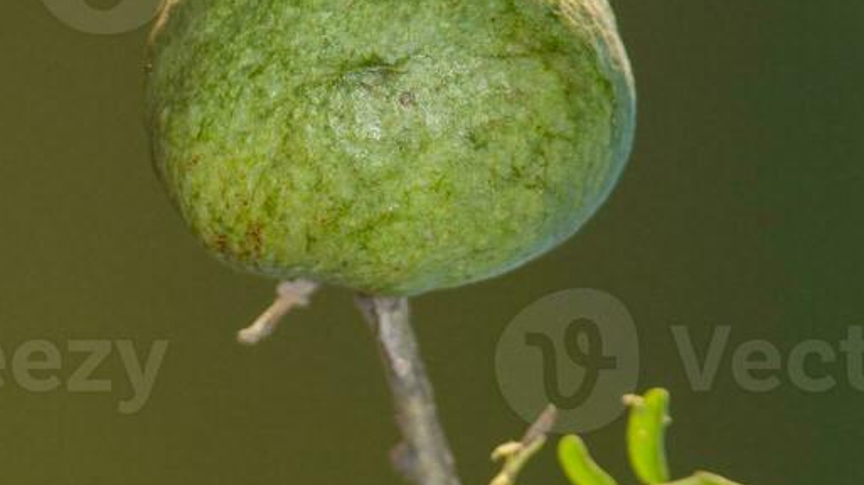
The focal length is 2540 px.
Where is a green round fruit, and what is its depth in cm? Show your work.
Position in the image: (386, 86)
Opposite edges: (150, 66), (632, 113)
Size in pixels = √((632 − 150)² + (113 − 66)²) = 484 px
Physical size ≈ 2.7 cm
Depth = focal length × physical size ÷ size in pixels = 2540 × 2.7 ÷ 484 = 14.2 cm
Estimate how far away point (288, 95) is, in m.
0.138
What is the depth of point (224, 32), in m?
0.140
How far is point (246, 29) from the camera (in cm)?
13.9
